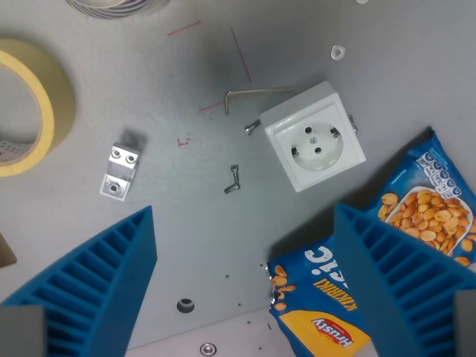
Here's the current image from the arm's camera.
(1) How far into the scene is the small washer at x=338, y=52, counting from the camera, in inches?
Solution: Approx. 14.6 inches.
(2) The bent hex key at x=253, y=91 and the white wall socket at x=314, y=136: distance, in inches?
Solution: Approx. 2.6 inches.
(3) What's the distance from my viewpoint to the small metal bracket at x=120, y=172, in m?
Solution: Approx. 0.382 meters.
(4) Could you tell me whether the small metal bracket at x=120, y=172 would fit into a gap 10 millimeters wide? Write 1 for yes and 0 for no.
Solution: 0
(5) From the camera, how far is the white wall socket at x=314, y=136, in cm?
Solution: Approx. 36.6 centimeters.
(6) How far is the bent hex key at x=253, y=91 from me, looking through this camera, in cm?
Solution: Approx. 38.2 centimeters.
